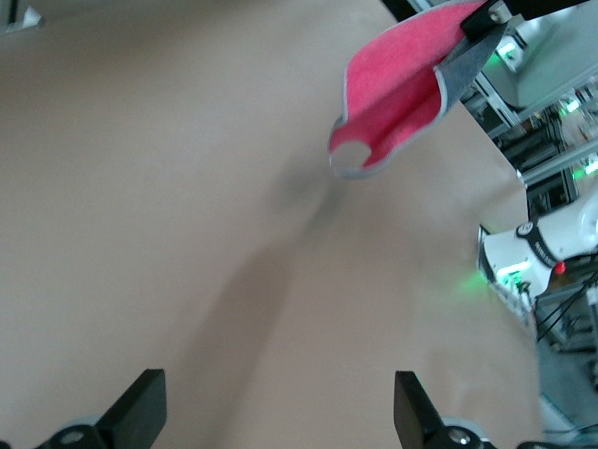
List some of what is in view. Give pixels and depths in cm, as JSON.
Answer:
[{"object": "towel", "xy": [403, 98], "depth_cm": 46.9}]

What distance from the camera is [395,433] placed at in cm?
56.5

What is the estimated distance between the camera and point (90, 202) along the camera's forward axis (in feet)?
1.44

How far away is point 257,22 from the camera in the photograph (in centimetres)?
81.7

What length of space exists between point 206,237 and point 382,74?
0.971ft

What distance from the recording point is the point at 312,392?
0.51 metres

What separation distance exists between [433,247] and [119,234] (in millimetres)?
666

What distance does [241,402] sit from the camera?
44.4cm

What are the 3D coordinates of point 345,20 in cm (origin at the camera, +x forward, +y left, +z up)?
(112.2, -13.5, 58.9)

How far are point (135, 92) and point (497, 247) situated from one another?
0.93m

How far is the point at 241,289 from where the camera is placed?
0.51 metres

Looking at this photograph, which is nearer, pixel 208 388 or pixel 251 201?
pixel 208 388

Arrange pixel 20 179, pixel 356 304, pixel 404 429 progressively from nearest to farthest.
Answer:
pixel 404 429 → pixel 20 179 → pixel 356 304

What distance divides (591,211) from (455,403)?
555mm

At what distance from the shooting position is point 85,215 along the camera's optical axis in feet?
1.40

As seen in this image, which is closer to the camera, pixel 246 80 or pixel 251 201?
pixel 251 201

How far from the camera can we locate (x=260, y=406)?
1.494 feet

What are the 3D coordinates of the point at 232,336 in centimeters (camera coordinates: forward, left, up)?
(47.3, 8.1, -13.7)
